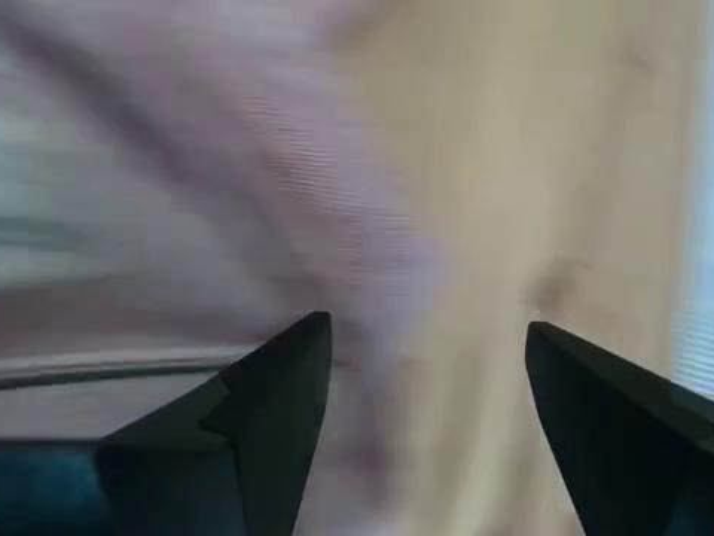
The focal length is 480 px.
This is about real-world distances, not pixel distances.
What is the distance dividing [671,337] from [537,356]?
7.18 inches

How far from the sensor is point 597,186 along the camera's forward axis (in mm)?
222

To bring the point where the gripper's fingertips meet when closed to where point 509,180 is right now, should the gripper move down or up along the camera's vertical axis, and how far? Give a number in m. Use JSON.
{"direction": "up", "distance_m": 0.056}

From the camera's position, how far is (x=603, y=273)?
0.729ft

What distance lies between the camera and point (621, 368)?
77 mm

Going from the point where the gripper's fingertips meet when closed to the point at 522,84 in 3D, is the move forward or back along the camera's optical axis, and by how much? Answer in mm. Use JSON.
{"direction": "forward", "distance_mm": 98}

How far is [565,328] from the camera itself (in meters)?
0.216

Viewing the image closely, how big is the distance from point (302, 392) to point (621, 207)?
0.204 meters

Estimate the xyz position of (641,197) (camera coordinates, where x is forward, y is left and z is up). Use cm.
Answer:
(22.9, -14.0, 3.5)

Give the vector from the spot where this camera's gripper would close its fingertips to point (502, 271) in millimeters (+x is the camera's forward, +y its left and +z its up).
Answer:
(91, -44, 17)

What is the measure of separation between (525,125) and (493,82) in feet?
0.079

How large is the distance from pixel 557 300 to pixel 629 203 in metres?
0.064

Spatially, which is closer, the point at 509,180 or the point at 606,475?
the point at 606,475

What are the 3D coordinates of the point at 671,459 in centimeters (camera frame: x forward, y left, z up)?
(5.8, -4.0, -2.4)

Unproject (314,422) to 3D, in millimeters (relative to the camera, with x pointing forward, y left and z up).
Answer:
(92, 8, -29)

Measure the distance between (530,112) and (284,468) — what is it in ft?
0.615

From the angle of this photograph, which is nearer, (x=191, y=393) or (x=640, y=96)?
(x=191, y=393)

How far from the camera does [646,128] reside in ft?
0.756

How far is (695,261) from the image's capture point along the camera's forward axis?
234 millimetres

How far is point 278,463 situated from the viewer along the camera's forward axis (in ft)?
0.239

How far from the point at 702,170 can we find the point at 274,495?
265 mm

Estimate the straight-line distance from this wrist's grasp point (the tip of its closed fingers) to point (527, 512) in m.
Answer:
0.122

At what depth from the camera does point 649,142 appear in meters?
0.231

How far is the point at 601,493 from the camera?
7.4 cm
